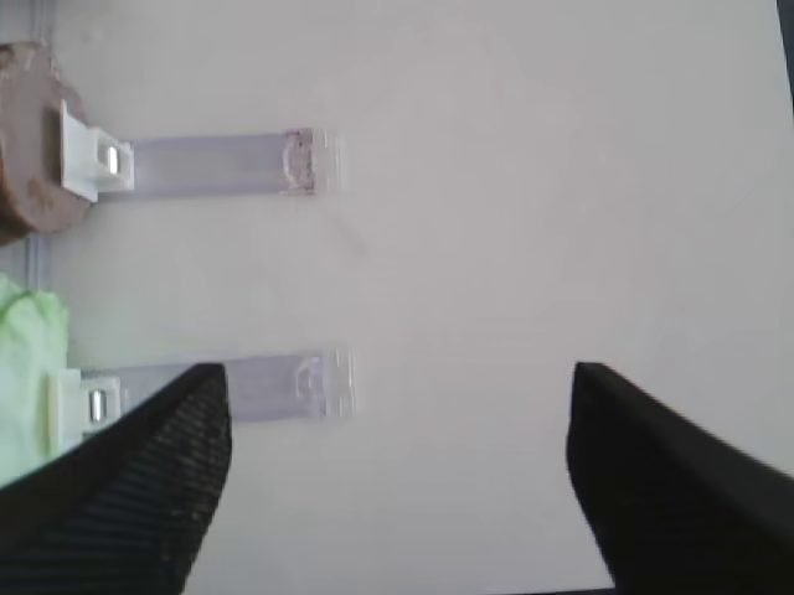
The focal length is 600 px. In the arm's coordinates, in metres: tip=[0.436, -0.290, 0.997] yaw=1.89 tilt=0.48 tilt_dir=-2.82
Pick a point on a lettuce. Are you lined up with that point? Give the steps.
Lettuce: at (24, 360)
Spot straight below the gripper: (397, 364)
Error right in the image ≈ -0.159 m
Error up in the image ≈ 0.004 m
Image right, in the arm's axes = (cos(yaw), sin(yaw)) = (cos(1.89), sin(1.89)) = (-0.314, 0.949)
Image up, in the arm's axes = (-sin(yaw), cos(yaw)) = (-0.949, -0.314)
Move = error right × image right + error up × image up = -0.159 × (-0.314, 0.949) + 0.004 × (-0.949, -0.314) = (0.046, -0.152) m
Goal = tip + move = (0.436, -0.290) + (0.046, -0.152) = (0.482, -0.442) m
Distance to move = √(0.046² + (-0.152)²) = 0.159 m
Lined up (within 0.02 m)? 0.159 ≥ 0.02, so no
